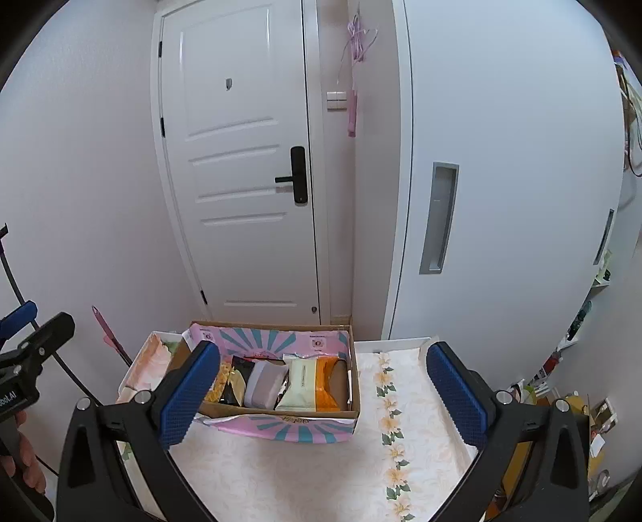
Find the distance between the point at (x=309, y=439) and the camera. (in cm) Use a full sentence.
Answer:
The point at (x=309, y=439) appears at a camera distance of 32.6 centimeters.
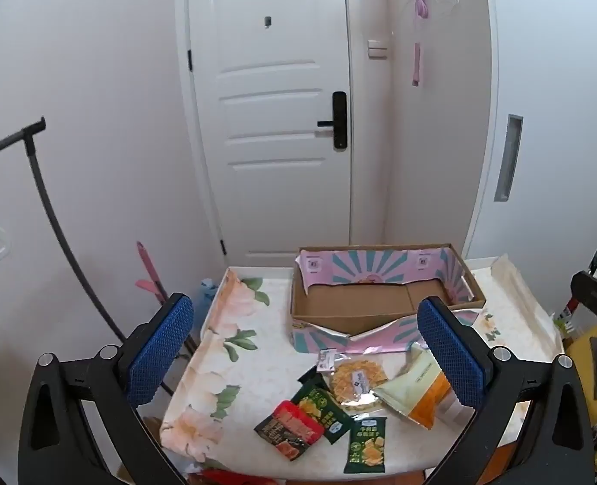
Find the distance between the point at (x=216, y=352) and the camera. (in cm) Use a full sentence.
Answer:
The point at (x=216, y=352) appears at a camera distance of 43.5 centimeters.
